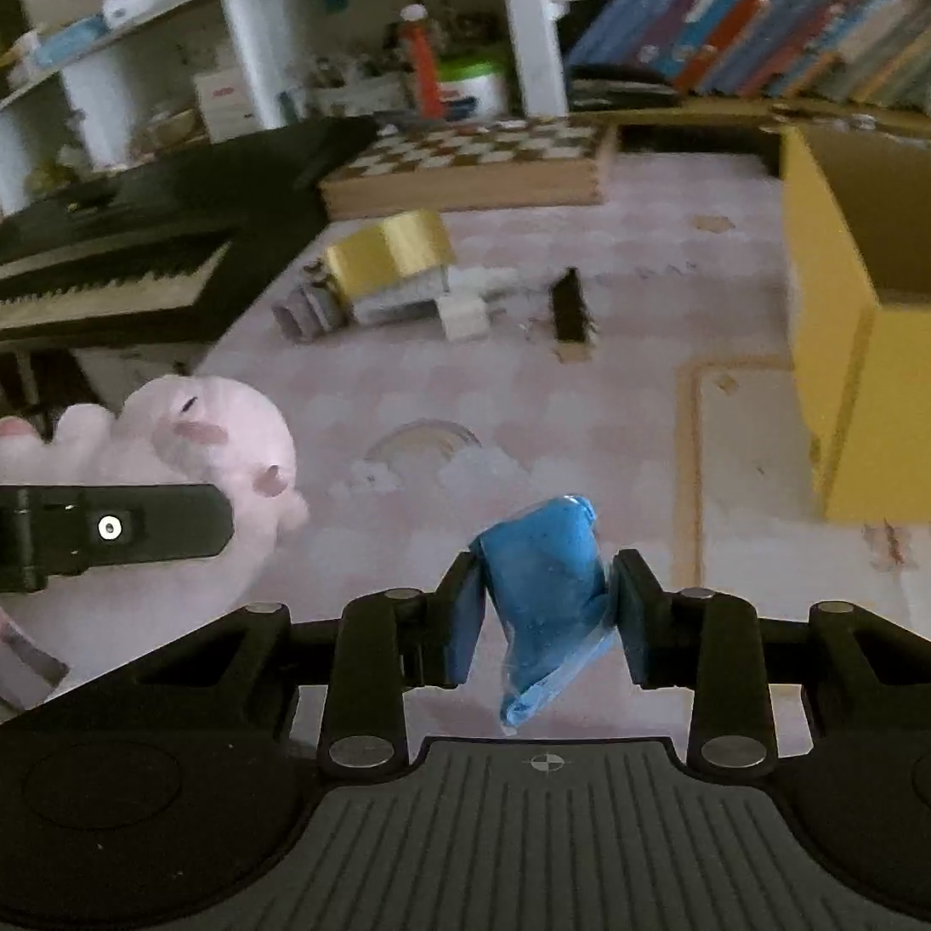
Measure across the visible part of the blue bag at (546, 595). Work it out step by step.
True size ~ 3.8 cm
Opposite edges: (531, 509), (562, 688)
Apparent size = sqrt((562 - 531)**2 + (688 - 509)**2) = 182 px
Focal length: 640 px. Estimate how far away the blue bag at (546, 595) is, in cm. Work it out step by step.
Distance from the camera = focal length * true size / apparent size = 640 * 3.8 / 182 = 13.4 cm
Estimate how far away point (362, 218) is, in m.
0.585
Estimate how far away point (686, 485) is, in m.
0.291
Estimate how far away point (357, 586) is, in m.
0.271
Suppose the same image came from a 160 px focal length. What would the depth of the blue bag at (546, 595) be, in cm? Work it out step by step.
Distance from the camera = focal length * true size / apparent size = 160 * 3.8 / 182 = 3.3 cm
